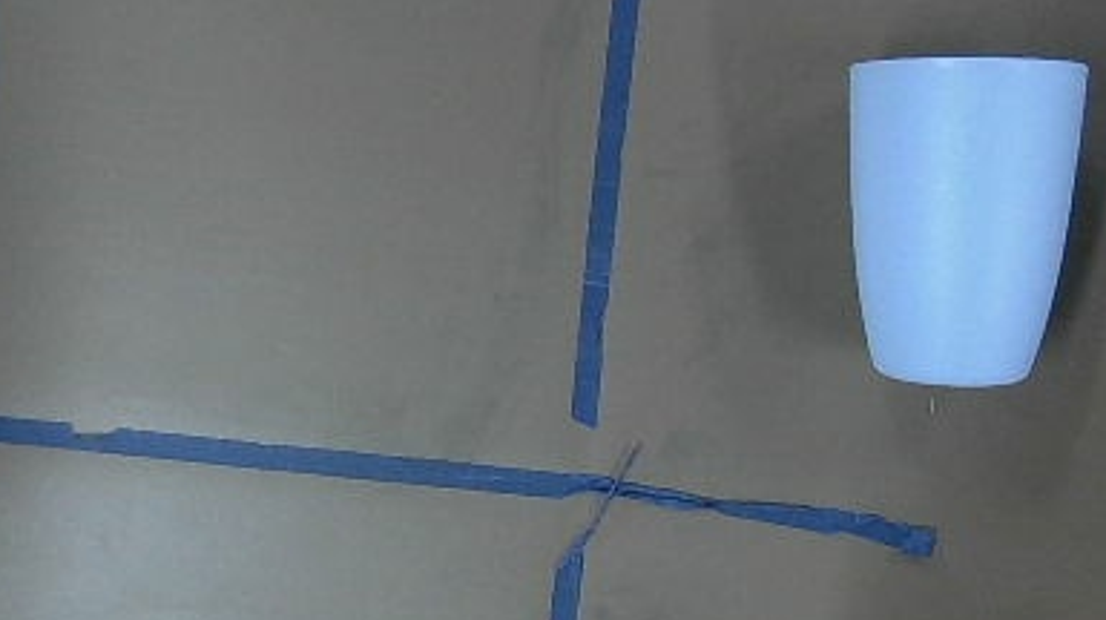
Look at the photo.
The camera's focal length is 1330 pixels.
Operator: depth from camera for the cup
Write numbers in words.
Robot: Forty-two centimetres
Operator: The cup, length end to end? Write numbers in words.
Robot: Eleven centimetres
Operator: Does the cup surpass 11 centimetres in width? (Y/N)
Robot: N
